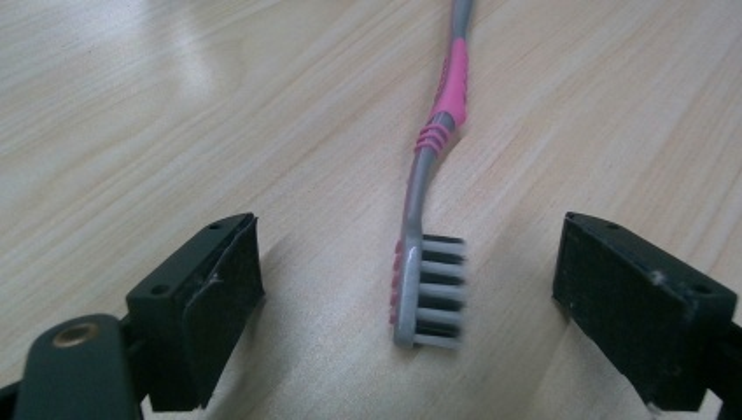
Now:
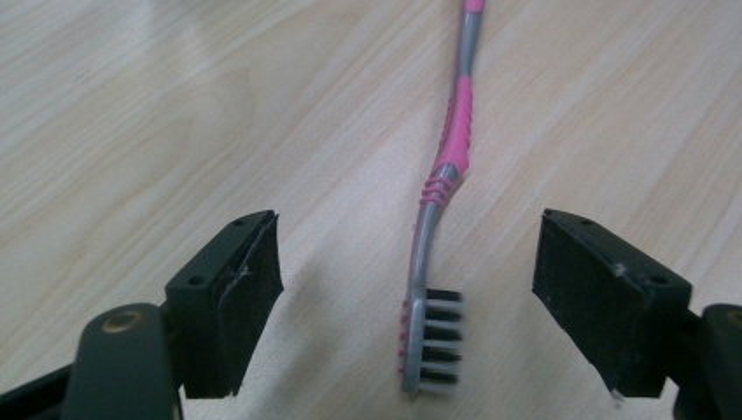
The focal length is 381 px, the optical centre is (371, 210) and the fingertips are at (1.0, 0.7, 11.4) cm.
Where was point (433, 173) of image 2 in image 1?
[429, 121]
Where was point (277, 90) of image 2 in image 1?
[269, 57]
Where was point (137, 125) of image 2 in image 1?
[120, 85]
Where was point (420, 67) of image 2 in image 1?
[415, 41]
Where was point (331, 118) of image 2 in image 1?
[323, 82]
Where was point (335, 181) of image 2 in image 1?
[324, 137]
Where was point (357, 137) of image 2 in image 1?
[349, 99]
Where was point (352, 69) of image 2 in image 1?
[346, 41]
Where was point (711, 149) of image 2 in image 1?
[717, 114]
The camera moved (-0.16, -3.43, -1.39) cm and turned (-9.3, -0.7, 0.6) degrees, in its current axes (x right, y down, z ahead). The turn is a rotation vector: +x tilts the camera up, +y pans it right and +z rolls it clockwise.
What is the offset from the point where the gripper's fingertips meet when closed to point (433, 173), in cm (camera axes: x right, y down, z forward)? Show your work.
In image 1: (429, 121)
Lens distortion: small
Without the rotation = (429, 121) rotated by (9.3, 0.7, -0.6) degrees = (436, 52)
Disparity in y = 52 - 173 = -121 px
Pixels from centre = 52 - 210 = -158 px
Depth = (focal length × move down - pixels from centre × move ahead) / disparity = (381 × (-3.43) - (-158) × (-1.39)) / (-121) = (-1306.83 - 219.62) / (-121) = -1526.45 / (-121) = 12.6 cm
Right of the camera = (x - centre x) × depth / focal length = (433 - 371) × 12.6 / 381 = 2.1 cm
Down from the camera = (y - centre y) × depth / focal length = (173 - 210) × 12.6 / 381 = -1.2 cm
Offset = (right, down, depth) - fingertips = (2.1, -1.2, 12.6) - (1.0, 0.7, 11.4) = (1.1, -1.9, 1.2) cm
Between the fingers? no
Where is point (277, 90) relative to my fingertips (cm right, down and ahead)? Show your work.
In image 1: (269, 57)
Lens distortion: small
Without the rotation = (269, 57) rotated by (9.3, 0.7, -0.6) degrees = (264, -19)
Disparity in y = -19 - 90 = -109 px
Pixels from centre = -19 - 210 = -229 px
Depth = (focal length × move down - pixels from centre × move ahead) / disparity = (381 × (-3.43) - (-229) × (-1.39)) / (-109) = (-1306.83 - 318.31) / (-109) = -1625.14 / (-109) = 14.9 cm
Right of the camera = (x - centre x) × depth / focal length = (277 - 371) × 14.9 / 381 = -3.7 cm
Down from the camera = (y - centre y) × depth / focal length = (90 - 210) × 14.9 / 381 = -4.7 cm
Offset = (right, down, depth) - fingertips = (-3.7, -4.7, 14.9) - (1.0, 0.7, 11.4) = (-4.7, -5.4, 3.5) cm
Between the fingers? no
